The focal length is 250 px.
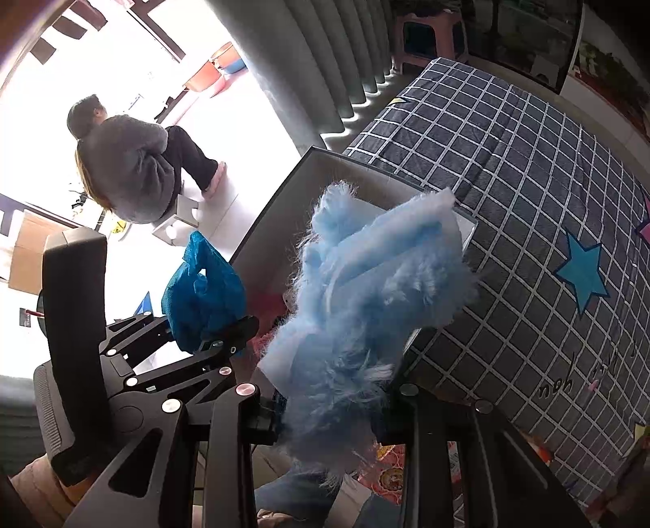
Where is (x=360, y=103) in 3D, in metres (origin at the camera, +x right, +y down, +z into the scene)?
(0.161, -0.856, 1.015)

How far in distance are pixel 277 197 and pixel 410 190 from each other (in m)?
0.14

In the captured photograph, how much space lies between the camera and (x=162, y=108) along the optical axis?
4.845ft

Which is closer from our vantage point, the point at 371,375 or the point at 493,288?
the point at 371,375

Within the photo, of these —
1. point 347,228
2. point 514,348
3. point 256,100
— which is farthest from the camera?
point 256,100

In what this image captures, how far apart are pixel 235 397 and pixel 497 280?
0.32m

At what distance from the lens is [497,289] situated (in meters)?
0.26

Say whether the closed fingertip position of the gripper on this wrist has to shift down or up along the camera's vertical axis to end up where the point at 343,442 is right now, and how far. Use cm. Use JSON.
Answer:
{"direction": "down", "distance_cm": 2.6}

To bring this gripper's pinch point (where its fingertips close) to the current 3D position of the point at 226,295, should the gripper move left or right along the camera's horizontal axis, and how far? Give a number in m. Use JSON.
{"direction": "left", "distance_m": 0.070}

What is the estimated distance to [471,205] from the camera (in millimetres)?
292

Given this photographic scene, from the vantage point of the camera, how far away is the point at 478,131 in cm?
30.3

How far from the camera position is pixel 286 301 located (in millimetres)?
324

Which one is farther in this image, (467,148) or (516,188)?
(467,148)

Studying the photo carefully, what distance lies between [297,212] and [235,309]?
188 millimetres

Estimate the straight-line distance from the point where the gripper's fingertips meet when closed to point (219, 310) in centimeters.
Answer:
7.9

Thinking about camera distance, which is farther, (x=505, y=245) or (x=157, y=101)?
(x=157, y=101)

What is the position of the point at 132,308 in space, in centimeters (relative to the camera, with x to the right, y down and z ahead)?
(-129.7, 21.2, 127.6)

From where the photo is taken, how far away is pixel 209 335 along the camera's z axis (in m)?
0.15

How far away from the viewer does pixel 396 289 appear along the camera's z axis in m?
0.08

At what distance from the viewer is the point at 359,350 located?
8.2 cm

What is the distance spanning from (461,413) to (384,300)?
0.05m

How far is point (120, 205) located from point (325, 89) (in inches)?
38.92

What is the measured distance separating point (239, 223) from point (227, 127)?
80.2 centimetres

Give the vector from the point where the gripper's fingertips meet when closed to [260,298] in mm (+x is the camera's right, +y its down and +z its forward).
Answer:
(-94, -6, 206)

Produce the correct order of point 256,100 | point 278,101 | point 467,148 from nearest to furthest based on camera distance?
1. point 467,148
2. point 278,101
3. point 256,100

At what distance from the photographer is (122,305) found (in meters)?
1.33

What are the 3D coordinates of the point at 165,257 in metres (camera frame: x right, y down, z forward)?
(-0.946, -0.114, 1.234)
